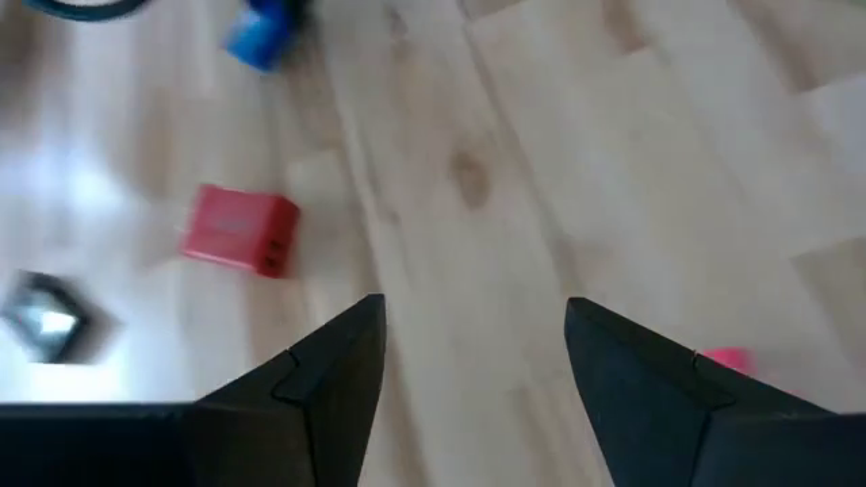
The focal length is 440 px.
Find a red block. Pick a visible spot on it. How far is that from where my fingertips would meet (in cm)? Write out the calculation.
Where the fingertips would meet: pixel (476, 323), depth ≈ 11.0 cm
Red block: pixel (241, 230), depth ≈ 24.2 cm
Forward = object depth − fingertip depth = 24.2 − 11.0 = 13.2 cm
Right of the fingertips ≈ -11.8 cm
Down from the fingertips ≈ -2.8 cm
Total distance = √(forward² + right² + down²) = √(13.2² + (-11.8)² + (-2.8)²) = 17.9 cm
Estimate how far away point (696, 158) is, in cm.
20.9
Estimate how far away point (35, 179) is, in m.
0.350
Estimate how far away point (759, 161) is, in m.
0.200
